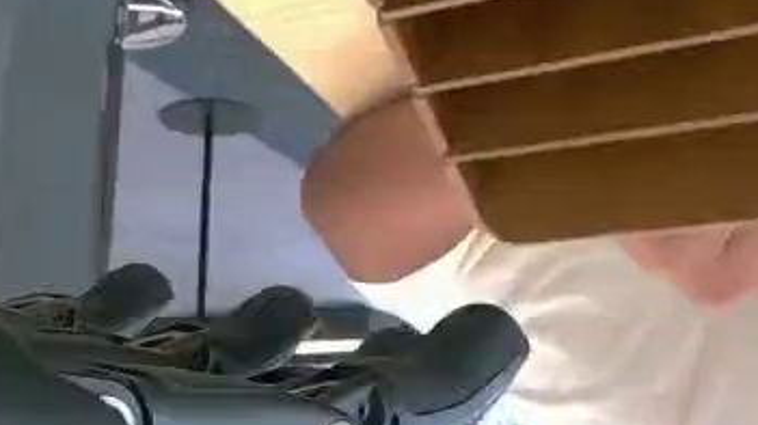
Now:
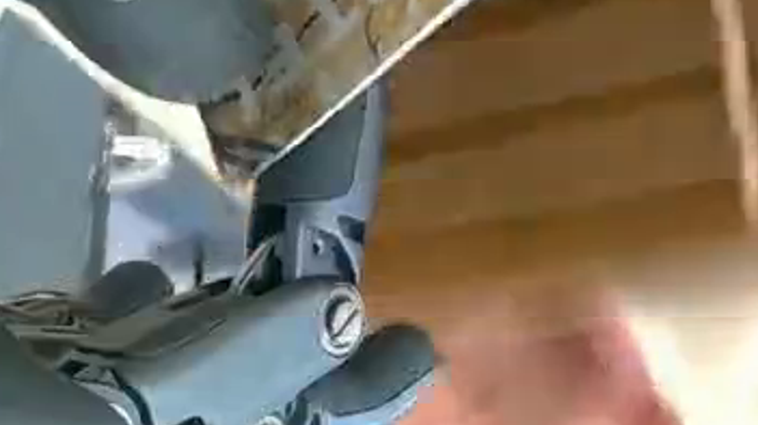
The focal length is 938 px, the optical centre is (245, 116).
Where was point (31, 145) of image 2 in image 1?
[51, 6]
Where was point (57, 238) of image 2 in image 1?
[78, 99]
